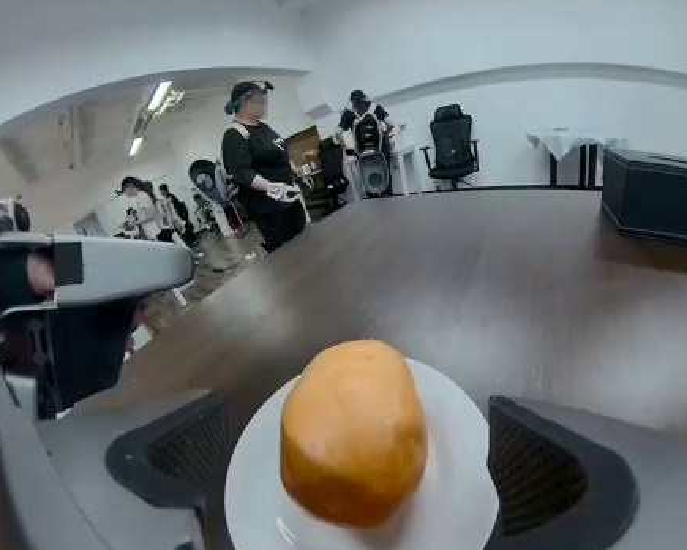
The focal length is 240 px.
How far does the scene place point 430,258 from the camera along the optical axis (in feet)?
0.982

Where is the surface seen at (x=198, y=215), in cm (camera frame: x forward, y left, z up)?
(585.1, 390.5, 160.0)

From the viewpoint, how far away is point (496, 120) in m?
2.290

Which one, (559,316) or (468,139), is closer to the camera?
(559,316)

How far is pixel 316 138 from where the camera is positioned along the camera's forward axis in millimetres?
3727

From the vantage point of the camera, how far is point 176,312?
2467mm

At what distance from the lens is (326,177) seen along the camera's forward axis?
12.004 ft

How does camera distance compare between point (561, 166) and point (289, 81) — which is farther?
point (289, 81)

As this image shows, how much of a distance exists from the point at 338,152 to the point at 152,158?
5723 mm

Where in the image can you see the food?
(354, 433)

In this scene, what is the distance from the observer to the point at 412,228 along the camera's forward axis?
15.94 inches

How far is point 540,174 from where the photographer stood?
2.296 meters

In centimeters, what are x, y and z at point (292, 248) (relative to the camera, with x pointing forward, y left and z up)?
(49.5, 10.6, 5.5)

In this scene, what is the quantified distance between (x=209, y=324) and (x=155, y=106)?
5.342m

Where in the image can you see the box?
(681,199)

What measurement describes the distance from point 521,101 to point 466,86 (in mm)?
679

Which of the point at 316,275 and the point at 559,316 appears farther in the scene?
the point at 316,275

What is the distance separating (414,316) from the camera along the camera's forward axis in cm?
22.0

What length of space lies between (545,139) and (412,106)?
1781 millimetres
